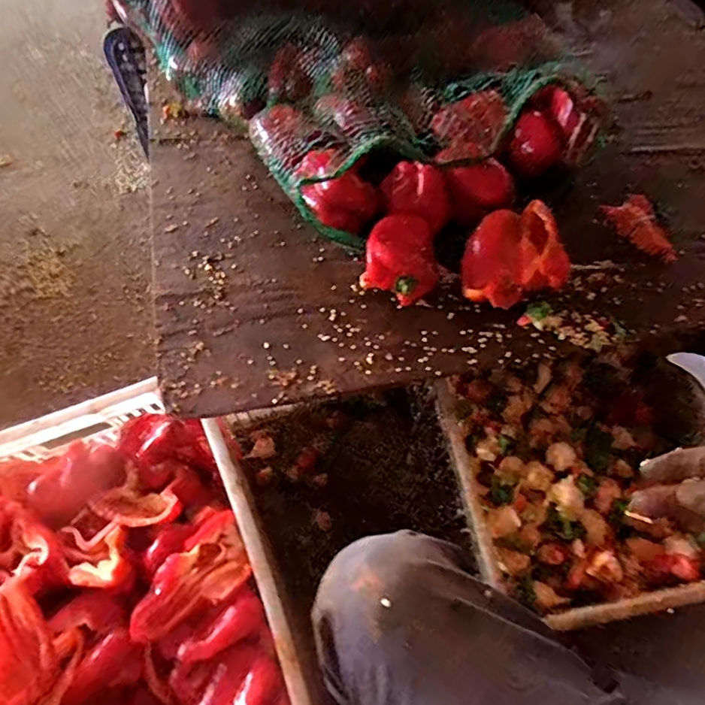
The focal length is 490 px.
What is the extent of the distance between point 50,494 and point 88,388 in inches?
15.53

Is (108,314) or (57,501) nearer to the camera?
(57,501)

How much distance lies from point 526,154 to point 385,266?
30.7 centimetres

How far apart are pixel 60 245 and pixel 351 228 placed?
2.616ft

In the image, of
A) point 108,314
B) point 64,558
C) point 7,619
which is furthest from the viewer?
point 108,314

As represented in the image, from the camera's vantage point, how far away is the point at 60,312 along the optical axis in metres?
1.017

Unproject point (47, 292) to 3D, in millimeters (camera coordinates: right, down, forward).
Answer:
(-637, -125, 1032)

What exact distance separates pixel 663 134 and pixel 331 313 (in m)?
0.663

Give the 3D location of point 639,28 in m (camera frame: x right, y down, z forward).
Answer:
(0.384, -0.434, 0.661)

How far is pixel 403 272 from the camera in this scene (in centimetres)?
58.2

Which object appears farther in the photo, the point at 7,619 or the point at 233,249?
the point at 233,249

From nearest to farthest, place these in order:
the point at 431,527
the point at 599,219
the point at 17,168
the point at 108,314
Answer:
the point at 599,219
the point at 431,527
the point at 108,314
the point at 17,168

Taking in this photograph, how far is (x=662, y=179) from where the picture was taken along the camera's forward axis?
0.828 metres

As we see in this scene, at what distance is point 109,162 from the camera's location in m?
1.203

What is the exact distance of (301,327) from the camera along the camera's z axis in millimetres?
594

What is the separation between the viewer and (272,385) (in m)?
0.553

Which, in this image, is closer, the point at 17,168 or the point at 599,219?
the point at 599,219

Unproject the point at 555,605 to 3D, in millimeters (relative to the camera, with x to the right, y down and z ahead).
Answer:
(236, 294, 574)

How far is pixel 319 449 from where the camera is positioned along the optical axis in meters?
0.893

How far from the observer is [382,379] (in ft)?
1.843

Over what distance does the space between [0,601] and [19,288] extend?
74.3 cm

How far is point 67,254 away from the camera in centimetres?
107.6

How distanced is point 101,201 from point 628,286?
1101mm
